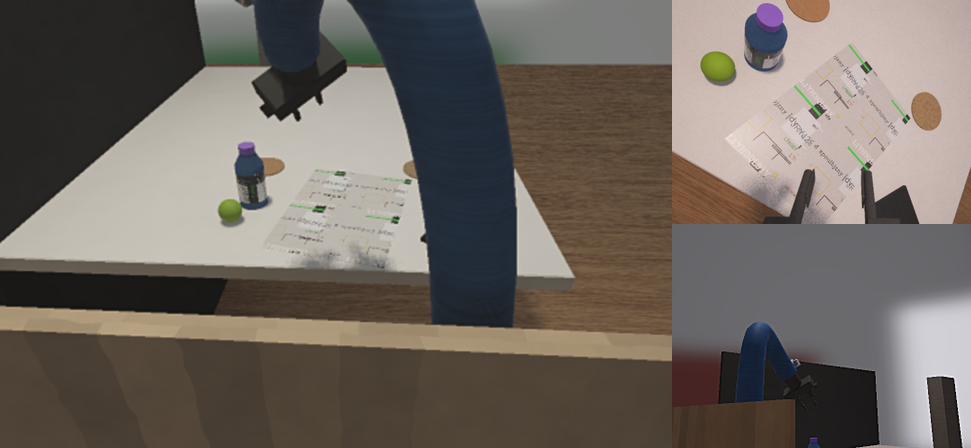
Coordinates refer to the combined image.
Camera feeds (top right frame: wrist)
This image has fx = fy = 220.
The bottle: still ahead of the fingertips after they advance 5.4 in in the direction they face?
(A) No
(B) Yes
B
Need the left-right offset of the coaster located at x=807, y=0 wrt the fingertips.
(A) 3.1 in to the left
(B) 3.1 in to the right
A
What lateral offset do the fingertips have to make up to be aligned with the ball?
(A) 6.9 in to the left
(B) 6.9 in to the right
A
